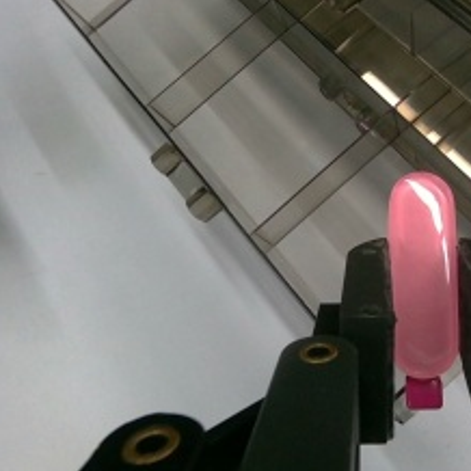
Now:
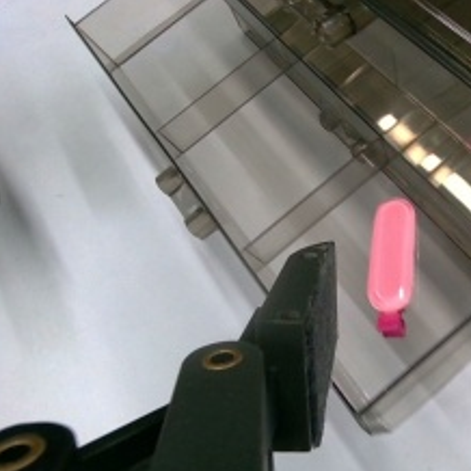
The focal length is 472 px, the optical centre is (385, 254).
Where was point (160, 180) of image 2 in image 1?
[156, 158]
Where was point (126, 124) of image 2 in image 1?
[109, 95]
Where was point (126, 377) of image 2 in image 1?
[131, 364]
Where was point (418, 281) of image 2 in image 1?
hidden
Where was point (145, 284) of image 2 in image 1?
[144, 267]
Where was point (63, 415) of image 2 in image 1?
[68, 406]
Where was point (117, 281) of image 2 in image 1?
[114, 265]
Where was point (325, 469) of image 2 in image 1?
hidden
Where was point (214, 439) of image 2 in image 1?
on the gripper
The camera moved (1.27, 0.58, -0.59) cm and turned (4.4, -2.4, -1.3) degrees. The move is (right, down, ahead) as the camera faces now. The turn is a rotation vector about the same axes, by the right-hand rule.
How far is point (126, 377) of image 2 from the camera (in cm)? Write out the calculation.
Match in image 1: (131, 364)
Lens distortion: small
With the camera's turn undone = (131, 364) rotated by (-4.4, 2.4, 1.3) degrees = (148, 395)
Disparity in x = 148 - 126 = 22 px
Pixels from centre = 148 - 385 = -237 px
Depth = (focal length × move right - pixels from centre × move ahead) / disparity = (472 × 1.27 - (-237) × (-0.59)) / 22 = (599.44 - 139.83) / 22 = 459.61 / 22 = 20.9 cm
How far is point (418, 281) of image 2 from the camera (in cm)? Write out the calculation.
Match in image 1: hidden, so can't triangulate
Depth by eye ≈ 20.5 cm
